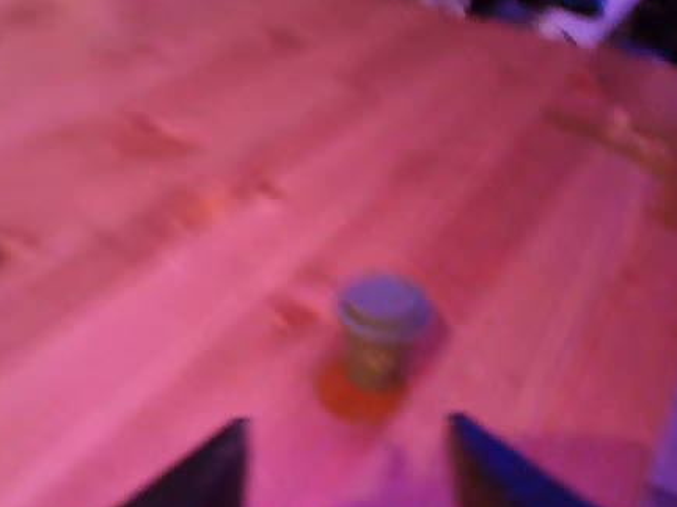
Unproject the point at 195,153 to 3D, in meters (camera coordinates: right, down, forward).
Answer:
(-0.086, -0.060, 0.425)

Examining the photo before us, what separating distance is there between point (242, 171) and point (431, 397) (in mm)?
190

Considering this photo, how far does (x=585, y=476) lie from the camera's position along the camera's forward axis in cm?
25.9

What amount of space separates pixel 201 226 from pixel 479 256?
144mm

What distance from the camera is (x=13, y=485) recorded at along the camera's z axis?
235 millimetres

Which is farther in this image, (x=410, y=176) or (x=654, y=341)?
(x=410, y=176)

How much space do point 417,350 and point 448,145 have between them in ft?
0.64

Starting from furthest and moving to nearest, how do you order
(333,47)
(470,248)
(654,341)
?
(333,47) > (470,248) > (654,341)

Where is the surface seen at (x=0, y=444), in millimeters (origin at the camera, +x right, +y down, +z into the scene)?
(-120, 68, 247)

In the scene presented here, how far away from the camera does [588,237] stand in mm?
385

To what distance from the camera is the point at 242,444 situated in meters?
0.12

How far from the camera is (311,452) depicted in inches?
10.10

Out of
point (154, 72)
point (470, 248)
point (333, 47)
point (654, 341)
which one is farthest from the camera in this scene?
point (333, 47)

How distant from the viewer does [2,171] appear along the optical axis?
39.0 centimetres

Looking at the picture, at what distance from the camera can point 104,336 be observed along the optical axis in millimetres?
294

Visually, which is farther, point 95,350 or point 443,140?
point 443,140

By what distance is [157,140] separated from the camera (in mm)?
432

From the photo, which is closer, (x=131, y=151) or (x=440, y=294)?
(x=440, y=294)

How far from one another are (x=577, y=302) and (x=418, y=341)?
0.282ft

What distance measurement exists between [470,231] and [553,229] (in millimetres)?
47

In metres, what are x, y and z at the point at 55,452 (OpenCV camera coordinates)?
(-0.100, 0.071, 0.247)

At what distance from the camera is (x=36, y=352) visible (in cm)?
28.4

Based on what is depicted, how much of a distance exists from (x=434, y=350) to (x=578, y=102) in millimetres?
299
